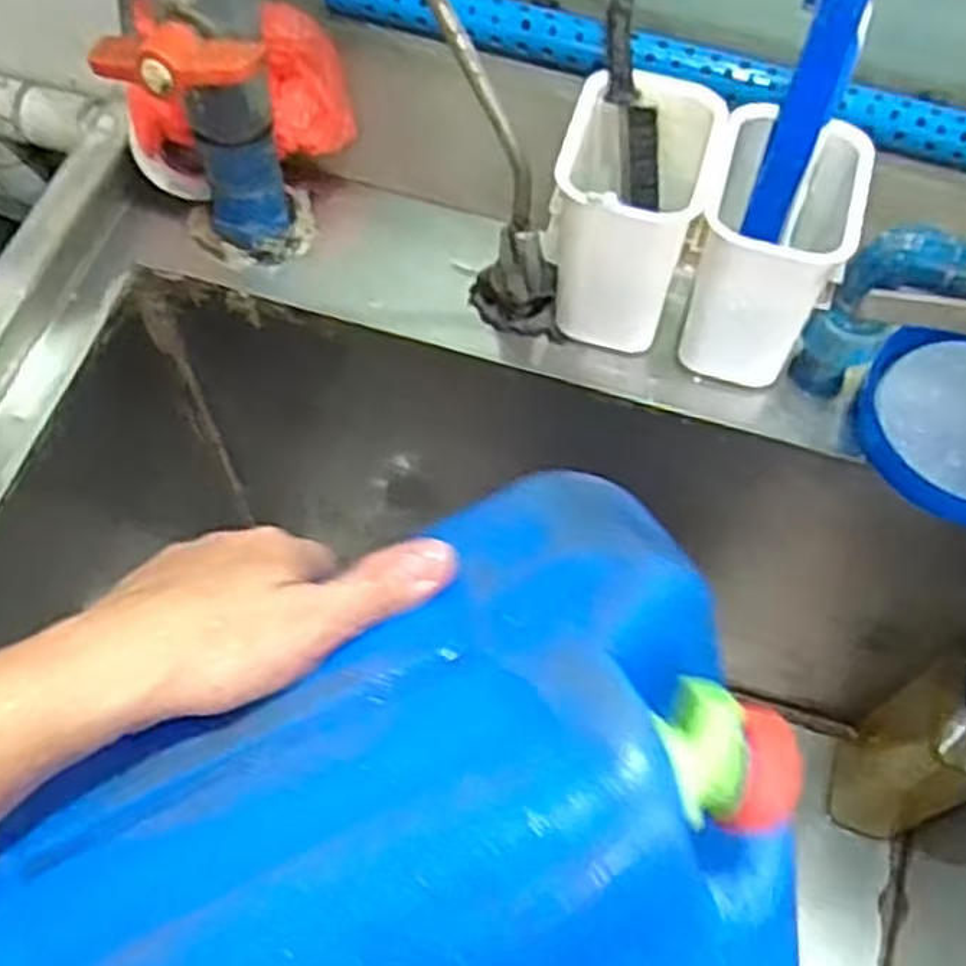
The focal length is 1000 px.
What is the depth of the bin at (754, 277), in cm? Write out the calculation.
Endpoints: (772, 104), (714, 381)
Physical span ≈ 14.6 cm
Apparent span = √((772 − 714)² + (381 − 104)²) = 283 px
Distance from the camera = focal length × physical span ÷ apparent span = 1000 × 14.6 ÷ 283 = 51.6 cm
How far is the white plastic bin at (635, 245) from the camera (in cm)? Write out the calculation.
Endpoints: (660, 75), (591, 348)
Physical span ≈ 14.6 cm
Apparent span = √((660 − 591)² + (348 − 75)²) = 282 px
Distance from the camera = focal length × physical span ÷ apparent span = 1000 × 14.6 ÷ 282 = 51.8 cm
